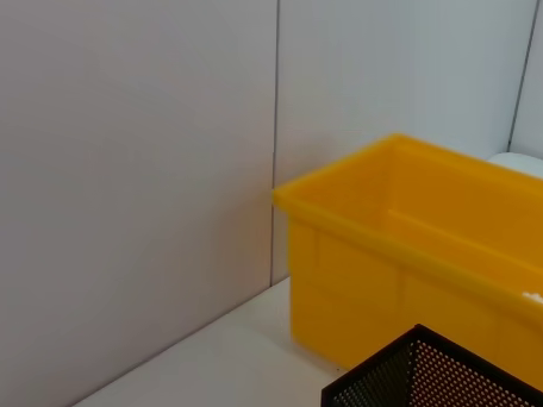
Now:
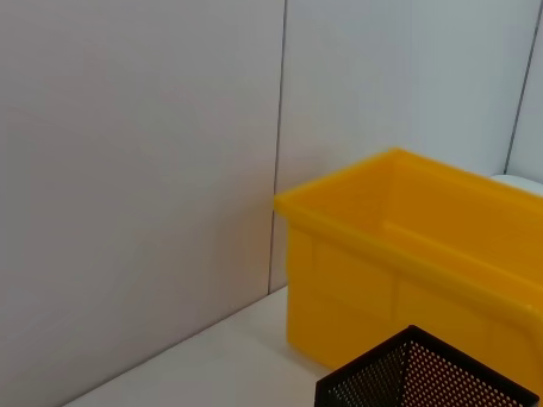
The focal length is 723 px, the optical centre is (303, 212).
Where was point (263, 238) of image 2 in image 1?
[263, 231]
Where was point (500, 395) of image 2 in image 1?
[512, 396]
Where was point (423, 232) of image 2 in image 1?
[426, 220]
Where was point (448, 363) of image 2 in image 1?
[457, 363]
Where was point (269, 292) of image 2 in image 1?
[271, 284]
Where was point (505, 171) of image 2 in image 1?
[508, 149]
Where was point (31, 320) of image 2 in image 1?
[27, 328]
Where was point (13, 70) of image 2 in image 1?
out of view
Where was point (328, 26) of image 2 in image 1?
[323, 11]
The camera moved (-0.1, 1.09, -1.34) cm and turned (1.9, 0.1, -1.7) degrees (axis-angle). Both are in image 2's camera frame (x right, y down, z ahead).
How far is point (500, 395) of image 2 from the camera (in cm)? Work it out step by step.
Same point in image 1: (512, 396)
Lens distortion: small
Without the rotation = (512, 396) rotated by (-1.9, -0.1, 1.7) degrees = (507, 428)
Parallax in y = 428 - 395 = 33 px
Pixels from centre = 428 - 212 = 216 px
Depth = (focal length * move down - pixels from centre * move ahead) / parallax = (723 * 1.09 - 216 * (-1.34)) / 33 = (788.07 - (-289.44)) / 33 = 1077.51 / 33 = 32.7 cm
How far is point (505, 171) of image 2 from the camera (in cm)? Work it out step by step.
Same point in image 1: (508, 149)
Lens distortion: small
Without the rotation = (508, 149) rotated by (-1.9, -0.1, 1.7) degrees = (508, 179)
Parallax in y = 179 - 171 = 8 px, too small to triangulate
Estimated depth ≈ 87.5 cm
